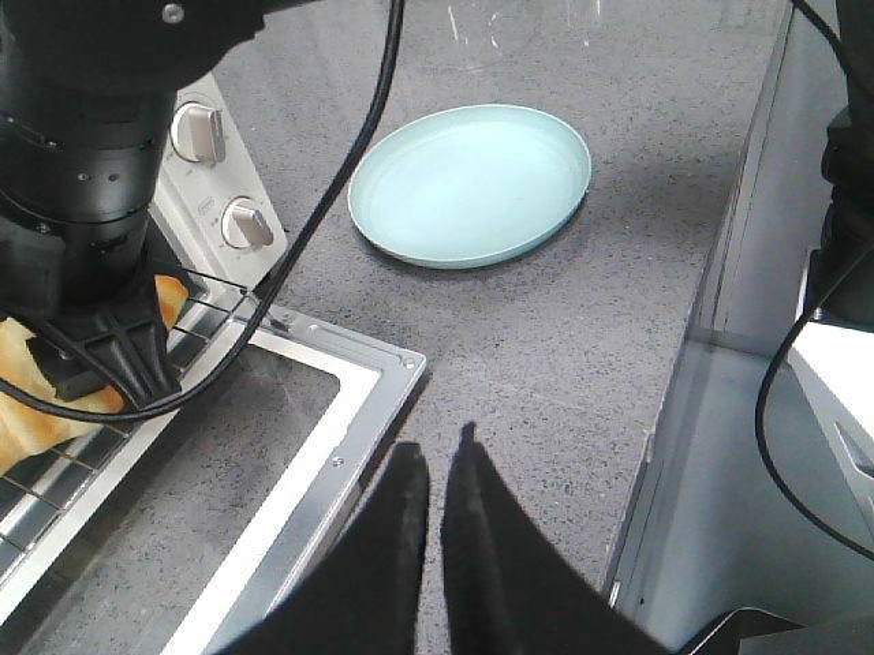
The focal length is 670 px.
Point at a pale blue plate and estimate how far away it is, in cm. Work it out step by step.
Pixel: (469, 187)
Opposite edges: (353, 216), (588, 157)
Size in the image = sqrt((588 - 353)^2 + (216 - 157)^2) = 242 px
Real size ≈ 19.4 cm
Depth = focal length * real size / size in the image = 670 * 19.4 / 242 = 53.7 cm
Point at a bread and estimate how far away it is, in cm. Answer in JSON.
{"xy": [29, 430], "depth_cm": 34.3}
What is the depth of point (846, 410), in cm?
45.1
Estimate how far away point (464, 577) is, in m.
0.09
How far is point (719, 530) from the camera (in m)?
1.05
